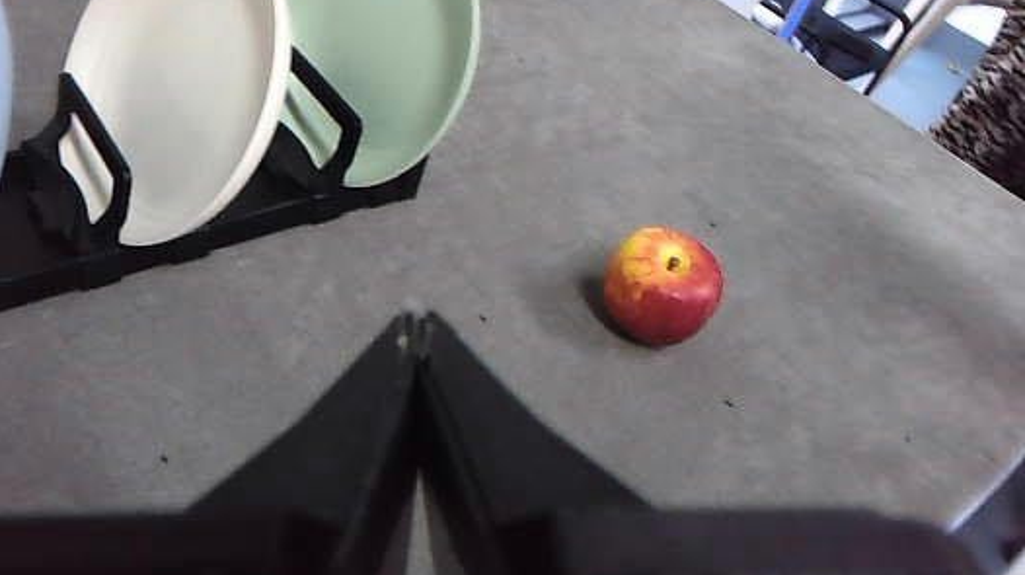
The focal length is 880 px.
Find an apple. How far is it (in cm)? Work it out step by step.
Pixel: (663, 277)
Opposite edges: (620, 326), (703, 243)
Size in the image = √((703 - 620)² + (326 - 243)²) = 117 px
Real size ≈ 7.6 cm
Distance from the camera = focal length × real size / size in the image = 880 × 7.6 / 117 = 57.2 cm
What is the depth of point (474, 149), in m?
0.718
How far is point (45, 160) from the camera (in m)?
0.555
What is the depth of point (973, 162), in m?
1.564
